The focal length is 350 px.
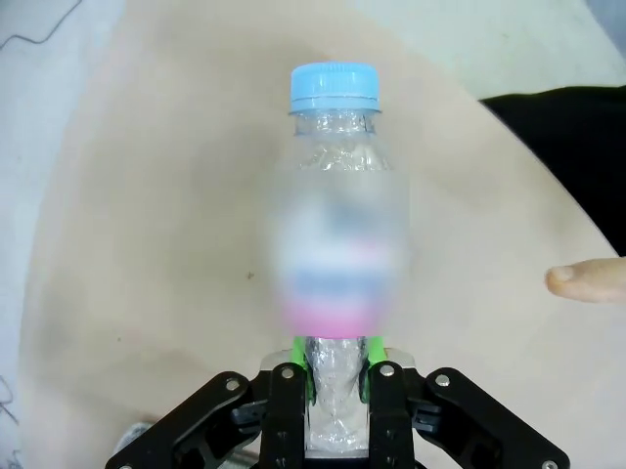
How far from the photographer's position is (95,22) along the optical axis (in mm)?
137

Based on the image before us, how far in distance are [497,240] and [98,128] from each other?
0.236 meters

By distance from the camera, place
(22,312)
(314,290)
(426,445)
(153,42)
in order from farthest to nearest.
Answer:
(426,445)
(22,312)
(153,42)
(314,290)

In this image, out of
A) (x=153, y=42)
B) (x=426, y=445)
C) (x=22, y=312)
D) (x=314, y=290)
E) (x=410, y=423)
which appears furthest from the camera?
(x=426, y=445)

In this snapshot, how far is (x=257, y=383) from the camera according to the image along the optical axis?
106 millimetres

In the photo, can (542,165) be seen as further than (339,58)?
Yes

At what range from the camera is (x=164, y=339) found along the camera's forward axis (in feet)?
0.641

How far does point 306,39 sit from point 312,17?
13mm

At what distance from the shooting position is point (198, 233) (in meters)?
0.178

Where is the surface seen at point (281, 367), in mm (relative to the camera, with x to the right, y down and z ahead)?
(-11, 41, 109)

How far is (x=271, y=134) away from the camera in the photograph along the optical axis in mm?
167

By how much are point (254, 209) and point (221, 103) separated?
0.184 feet

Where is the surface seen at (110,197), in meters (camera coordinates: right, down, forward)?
(-0.110, -0.023, 0.167)

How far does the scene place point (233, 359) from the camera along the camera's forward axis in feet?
0.668

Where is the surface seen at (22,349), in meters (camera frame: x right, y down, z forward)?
(-0.217, 0.080, 0.188)

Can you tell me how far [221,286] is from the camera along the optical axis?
0.618 ft

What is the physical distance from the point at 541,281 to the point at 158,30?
10.96 inches

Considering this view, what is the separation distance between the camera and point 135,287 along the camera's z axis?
0.184 m

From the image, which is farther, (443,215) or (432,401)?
(443,215)

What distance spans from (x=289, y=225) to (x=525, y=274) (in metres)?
0.182

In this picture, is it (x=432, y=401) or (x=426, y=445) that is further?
(x=426, y=445)

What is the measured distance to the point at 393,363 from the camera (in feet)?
0.368
